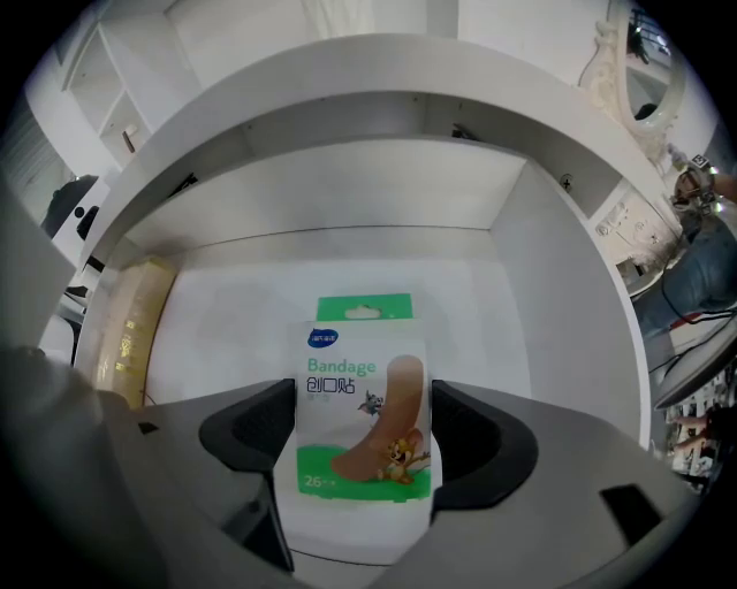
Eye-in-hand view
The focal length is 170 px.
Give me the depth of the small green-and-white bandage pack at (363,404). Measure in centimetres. 7.7
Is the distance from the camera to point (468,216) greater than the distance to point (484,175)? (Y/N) Y.
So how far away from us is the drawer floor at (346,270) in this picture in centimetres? 14.1
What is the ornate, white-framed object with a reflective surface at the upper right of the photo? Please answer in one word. Mirror
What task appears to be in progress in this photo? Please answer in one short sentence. A gripper is picking up or placing a box of bandages in an open white drawer.
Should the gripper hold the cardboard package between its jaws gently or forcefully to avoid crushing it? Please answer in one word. Gently
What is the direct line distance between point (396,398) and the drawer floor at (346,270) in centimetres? 10.0
